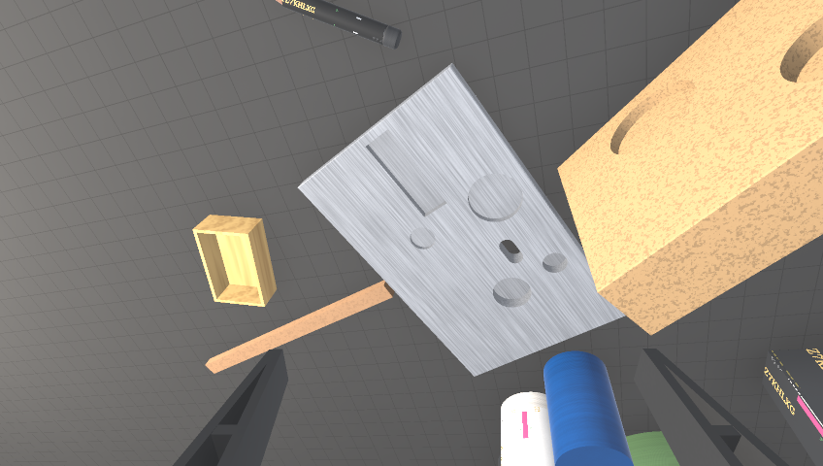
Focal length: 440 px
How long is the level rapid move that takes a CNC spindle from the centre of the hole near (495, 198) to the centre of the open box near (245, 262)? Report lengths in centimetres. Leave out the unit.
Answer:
20.4
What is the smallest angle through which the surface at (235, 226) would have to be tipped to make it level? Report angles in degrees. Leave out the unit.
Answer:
90
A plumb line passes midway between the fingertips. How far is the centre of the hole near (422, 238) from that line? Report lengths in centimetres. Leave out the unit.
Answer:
8.0
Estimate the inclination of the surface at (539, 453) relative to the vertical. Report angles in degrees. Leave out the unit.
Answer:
0
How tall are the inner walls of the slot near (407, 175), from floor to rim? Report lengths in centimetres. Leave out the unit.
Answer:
0.6
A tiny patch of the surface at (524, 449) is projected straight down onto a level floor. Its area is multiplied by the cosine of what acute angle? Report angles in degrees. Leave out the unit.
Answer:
90
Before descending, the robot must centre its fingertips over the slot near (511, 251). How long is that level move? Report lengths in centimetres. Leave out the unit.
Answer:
8.2
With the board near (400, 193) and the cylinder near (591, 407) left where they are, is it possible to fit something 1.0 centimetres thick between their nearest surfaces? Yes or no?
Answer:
yes
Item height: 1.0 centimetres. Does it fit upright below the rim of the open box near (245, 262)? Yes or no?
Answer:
yes
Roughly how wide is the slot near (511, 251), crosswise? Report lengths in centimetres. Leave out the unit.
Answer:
1.1
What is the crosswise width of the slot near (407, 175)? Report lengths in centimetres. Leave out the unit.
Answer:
1.9
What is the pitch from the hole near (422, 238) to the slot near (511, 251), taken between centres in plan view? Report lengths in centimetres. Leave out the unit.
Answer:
6.1
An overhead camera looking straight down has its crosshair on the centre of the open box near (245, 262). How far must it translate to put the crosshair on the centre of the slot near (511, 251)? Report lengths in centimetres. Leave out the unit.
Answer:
20.9
